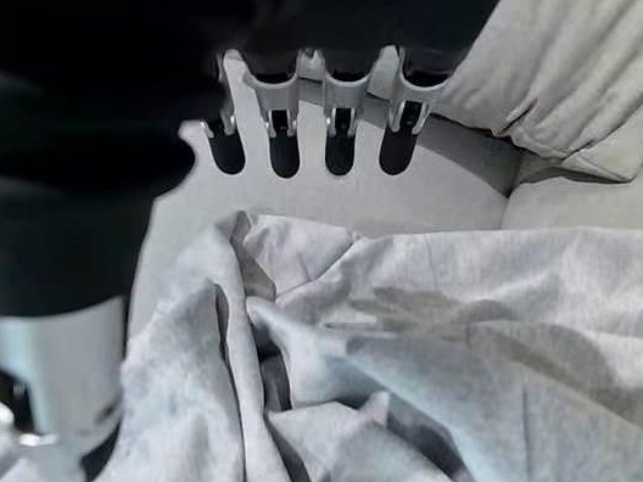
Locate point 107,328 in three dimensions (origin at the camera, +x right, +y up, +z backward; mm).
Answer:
(-36, -15, -64)

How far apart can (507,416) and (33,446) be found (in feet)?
0.537

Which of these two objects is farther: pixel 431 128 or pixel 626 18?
pixel 431 128

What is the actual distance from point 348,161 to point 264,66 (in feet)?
0.255

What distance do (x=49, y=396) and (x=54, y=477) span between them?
2.3cm

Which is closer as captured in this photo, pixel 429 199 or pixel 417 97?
pixel 417 97

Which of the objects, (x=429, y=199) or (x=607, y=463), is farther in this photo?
(x=429, y=199)

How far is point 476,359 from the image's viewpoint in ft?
0.575

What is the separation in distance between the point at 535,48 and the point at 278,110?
0.328 m

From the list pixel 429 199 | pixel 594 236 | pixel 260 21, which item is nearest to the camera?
pixel 260 21

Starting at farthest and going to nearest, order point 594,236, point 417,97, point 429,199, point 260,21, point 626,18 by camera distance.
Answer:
point 429,199, point 626,18, point 594,236, point 417,97, point 260,21

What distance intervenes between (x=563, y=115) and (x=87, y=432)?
44.9 cm

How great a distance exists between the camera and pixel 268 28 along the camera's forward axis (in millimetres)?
71

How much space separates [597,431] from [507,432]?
0.033 meters

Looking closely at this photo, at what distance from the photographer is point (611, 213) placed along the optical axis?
1.171 feet

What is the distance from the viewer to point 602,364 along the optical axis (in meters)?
0.196

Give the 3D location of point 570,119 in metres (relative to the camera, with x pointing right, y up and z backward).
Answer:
(0.241, 0.117, -0.386)

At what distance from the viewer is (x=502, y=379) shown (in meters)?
0.169

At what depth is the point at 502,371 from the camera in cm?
17.1

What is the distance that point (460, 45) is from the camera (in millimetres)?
85

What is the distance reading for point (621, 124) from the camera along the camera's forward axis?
372 millimetres

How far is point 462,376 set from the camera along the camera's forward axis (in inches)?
6.74

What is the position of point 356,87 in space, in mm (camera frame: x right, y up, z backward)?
(13, 59, -150)
